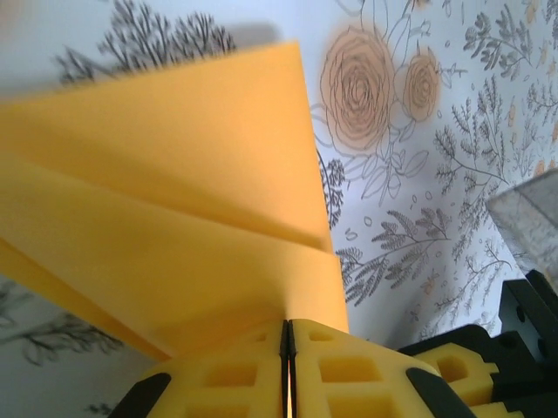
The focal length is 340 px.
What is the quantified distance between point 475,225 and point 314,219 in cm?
15.0

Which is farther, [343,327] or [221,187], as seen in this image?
[343,327]

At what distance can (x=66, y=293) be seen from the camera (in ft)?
0.208

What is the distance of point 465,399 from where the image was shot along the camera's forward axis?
0.389ft

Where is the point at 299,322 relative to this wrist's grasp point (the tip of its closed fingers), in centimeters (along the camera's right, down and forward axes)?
(0.3, -0.6, -0.9)

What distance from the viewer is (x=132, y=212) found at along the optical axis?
0.064 meters

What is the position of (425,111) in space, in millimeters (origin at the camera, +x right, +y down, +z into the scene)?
(61, -42, 144)

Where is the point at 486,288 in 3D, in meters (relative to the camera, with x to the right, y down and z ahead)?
(0.147, 0.057, 0.241)

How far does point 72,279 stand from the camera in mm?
62

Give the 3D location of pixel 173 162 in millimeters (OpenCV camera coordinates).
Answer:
(-22, -10, 70)

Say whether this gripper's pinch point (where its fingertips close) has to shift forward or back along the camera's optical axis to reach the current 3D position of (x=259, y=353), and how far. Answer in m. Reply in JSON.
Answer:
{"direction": "back", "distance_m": 0.024}

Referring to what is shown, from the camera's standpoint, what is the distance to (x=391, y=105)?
0.414 feet

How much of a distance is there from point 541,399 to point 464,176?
109 millimetres

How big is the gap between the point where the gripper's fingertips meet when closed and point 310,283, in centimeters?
1.5

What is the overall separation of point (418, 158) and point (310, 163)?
72 millimetres

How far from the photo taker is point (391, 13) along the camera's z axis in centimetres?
11.8

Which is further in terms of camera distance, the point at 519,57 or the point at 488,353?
the point at 519,57

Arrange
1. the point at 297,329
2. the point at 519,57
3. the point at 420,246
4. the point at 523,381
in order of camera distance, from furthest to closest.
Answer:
the point at 519,57, the point at 420,246, the point at 523,381, the point at 297,329

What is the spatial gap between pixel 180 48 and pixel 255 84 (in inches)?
0.71

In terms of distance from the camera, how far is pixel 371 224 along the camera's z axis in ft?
0.427

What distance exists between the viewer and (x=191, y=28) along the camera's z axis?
0.073 metres

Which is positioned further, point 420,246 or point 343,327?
point 420,246

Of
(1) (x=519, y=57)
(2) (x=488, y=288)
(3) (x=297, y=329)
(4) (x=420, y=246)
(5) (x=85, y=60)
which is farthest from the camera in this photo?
(2) (x=488, y=288)

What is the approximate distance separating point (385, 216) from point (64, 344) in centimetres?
11.2

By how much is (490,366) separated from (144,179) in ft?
0.436

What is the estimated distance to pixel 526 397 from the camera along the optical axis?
4.33 inches

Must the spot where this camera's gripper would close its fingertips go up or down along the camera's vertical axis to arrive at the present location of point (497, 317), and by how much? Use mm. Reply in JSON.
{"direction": "down", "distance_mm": 53}
